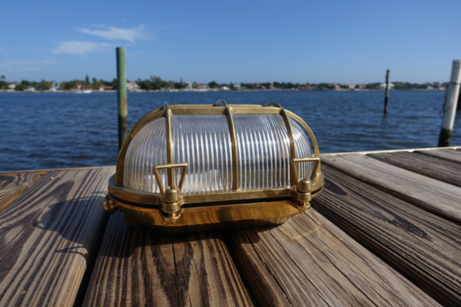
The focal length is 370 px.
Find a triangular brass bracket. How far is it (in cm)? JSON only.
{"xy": [170, 190], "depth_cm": 35.9}
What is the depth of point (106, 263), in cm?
38.9
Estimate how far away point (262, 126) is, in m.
0.442
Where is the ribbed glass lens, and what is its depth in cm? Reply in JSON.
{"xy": [216, 153], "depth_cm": 40.9}
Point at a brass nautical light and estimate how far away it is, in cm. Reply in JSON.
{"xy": [215, 168], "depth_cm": 40.7}
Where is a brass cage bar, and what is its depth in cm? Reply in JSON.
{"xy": [232, 142], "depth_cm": 41.0}
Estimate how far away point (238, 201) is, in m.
0.398
